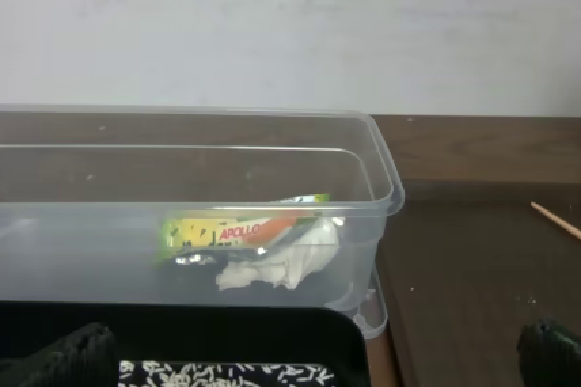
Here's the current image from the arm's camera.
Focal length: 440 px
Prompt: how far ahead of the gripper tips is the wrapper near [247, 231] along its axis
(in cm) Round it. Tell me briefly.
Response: Estimated 15 centimetres.

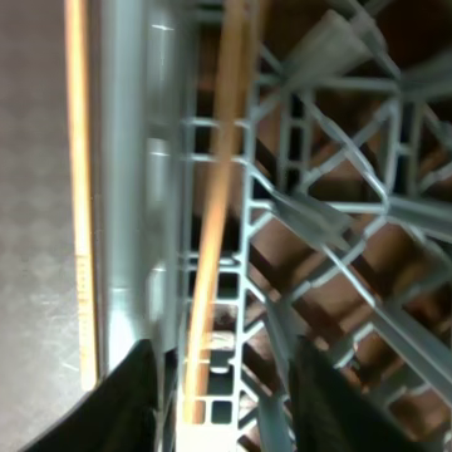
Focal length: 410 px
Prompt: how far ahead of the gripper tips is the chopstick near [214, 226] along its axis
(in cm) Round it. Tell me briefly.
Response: Estimated 10 centimetres.

